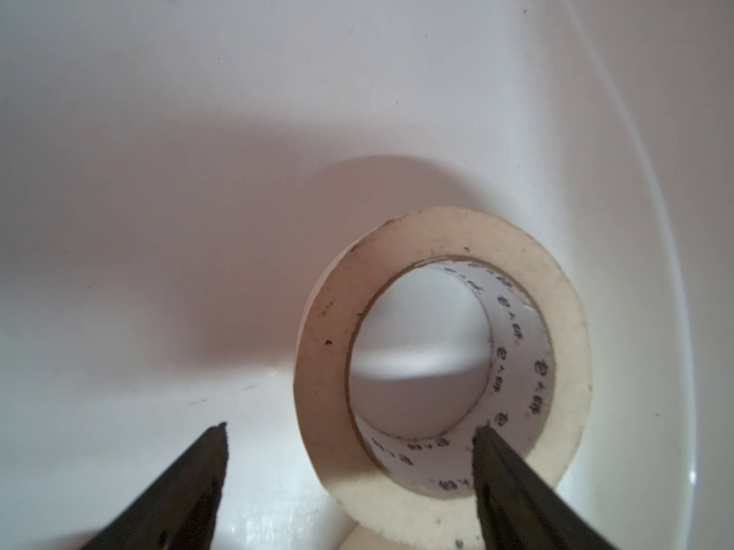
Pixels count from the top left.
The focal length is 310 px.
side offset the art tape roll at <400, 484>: right by 19 mm
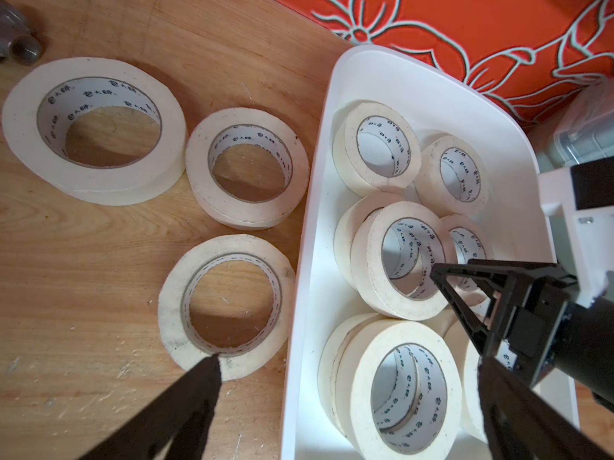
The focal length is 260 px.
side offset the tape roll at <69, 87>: left by 230 mm
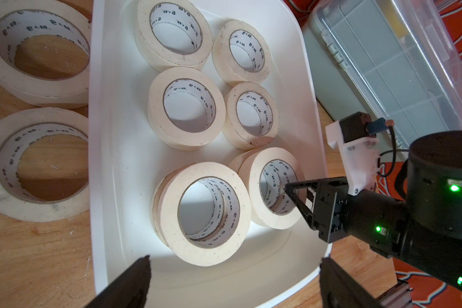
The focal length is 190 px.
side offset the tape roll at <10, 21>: left by 243 mm
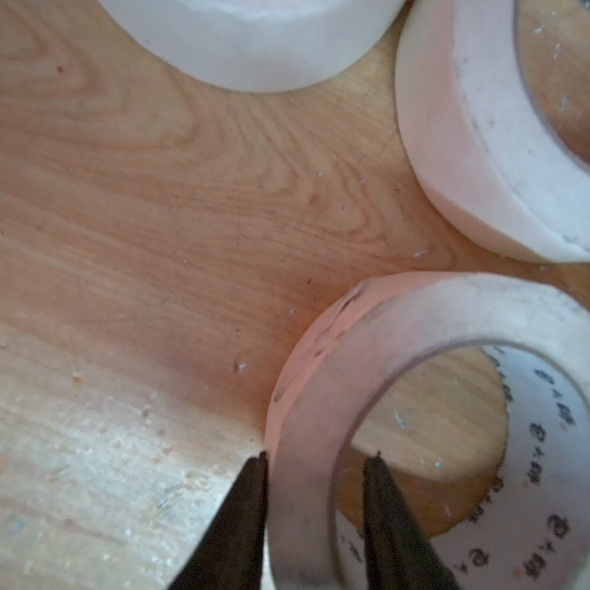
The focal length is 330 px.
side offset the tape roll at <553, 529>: right by 74 mm
